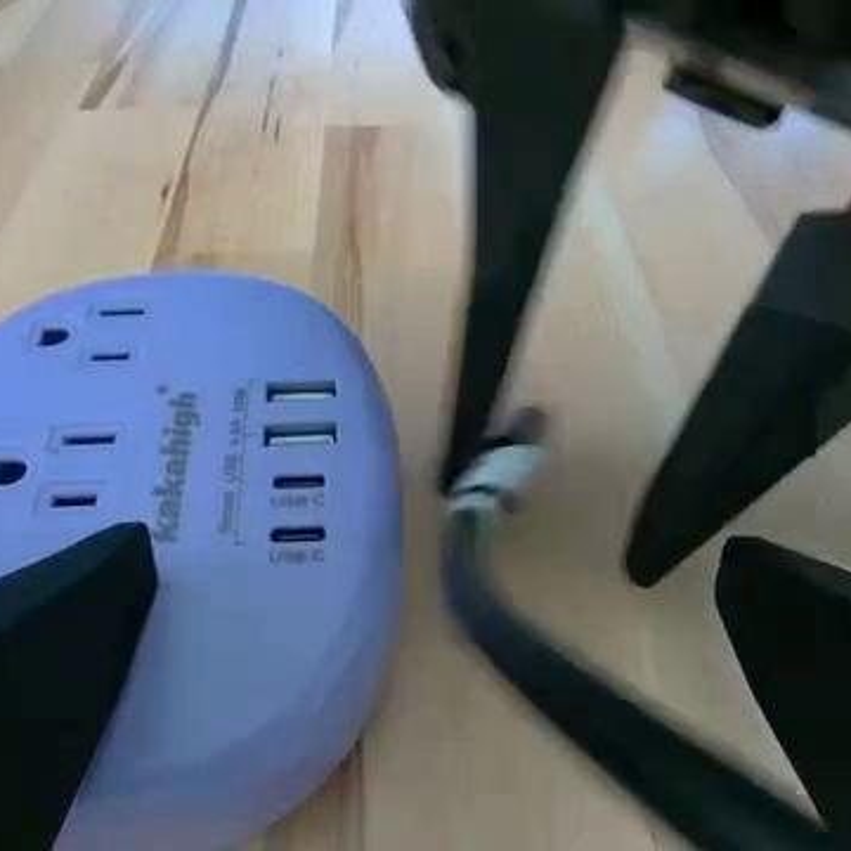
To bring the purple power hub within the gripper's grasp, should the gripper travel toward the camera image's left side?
yes
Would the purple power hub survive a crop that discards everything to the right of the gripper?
yes
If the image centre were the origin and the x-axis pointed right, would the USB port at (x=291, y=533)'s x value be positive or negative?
negative
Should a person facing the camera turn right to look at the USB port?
yes
